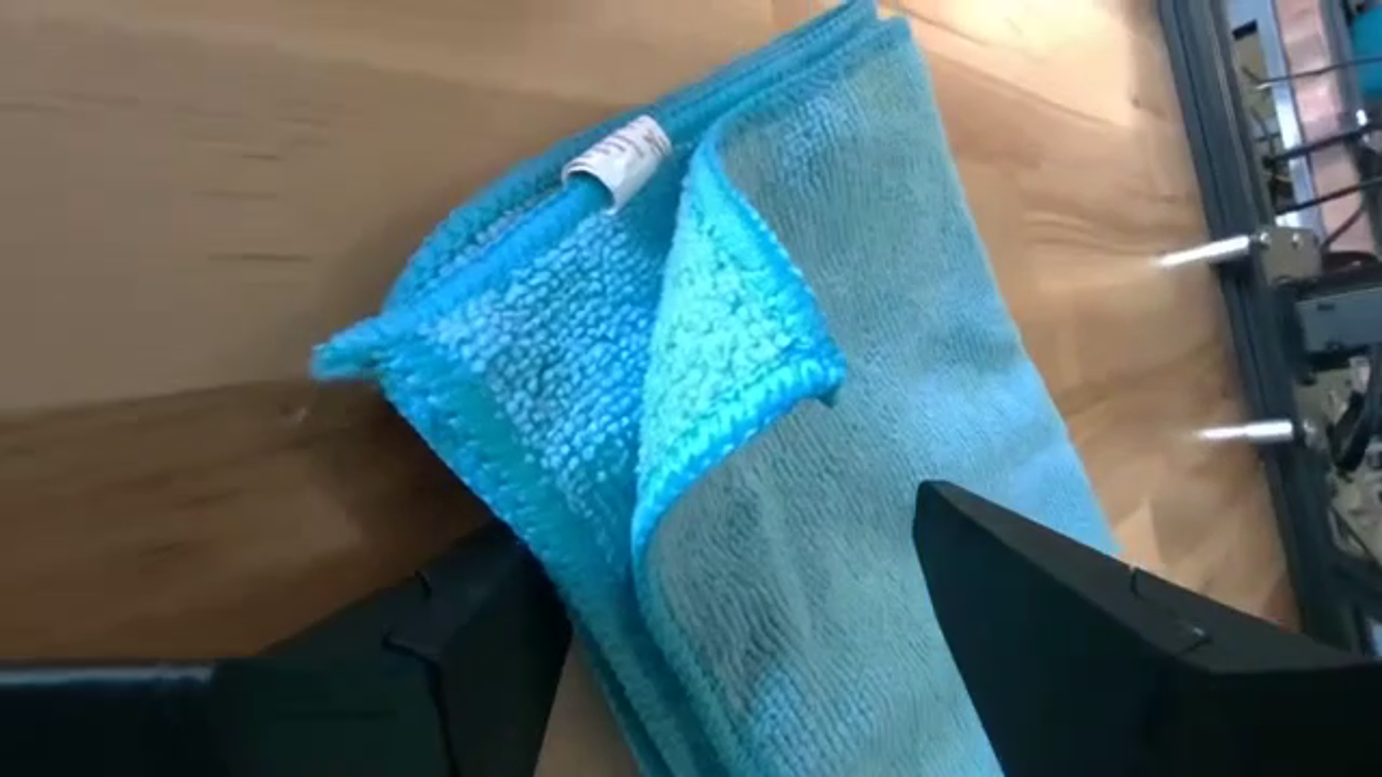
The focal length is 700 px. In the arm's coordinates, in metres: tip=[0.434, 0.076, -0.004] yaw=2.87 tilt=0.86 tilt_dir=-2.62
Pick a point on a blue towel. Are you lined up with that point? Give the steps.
Blue towel: at (601, 348)
Going straight down, the gripper lands at: (728, 518)
Gap right in the image ≈ -0.032 m
Gap up in the image ≈ 0.020 m
Image right, in the arm's axes = (cos(yaw), sin(yaw)) = (cos(2.87), sin(2.87)) = (-0.963, 0.268)
Image up, in the arm's axes = (-sin(yaw), cos(yaw)) = (-0.268, -0.963)
Move = gap right × image right + gap up × image up = -0.032 × (-0.963, 0.268) + 0.020 × (-0.268, -0.963) = (0.025, -0.028) m
Goal = tip + move = (0.434, 0.076) + (0.025, -0.028) = (0.459, 0.048) m
Distance to move = √(0.025² + (-0.028)²) = 0.038 m
Lined up (within 0.02 m)? 0.038 ≥ 0.02, so no
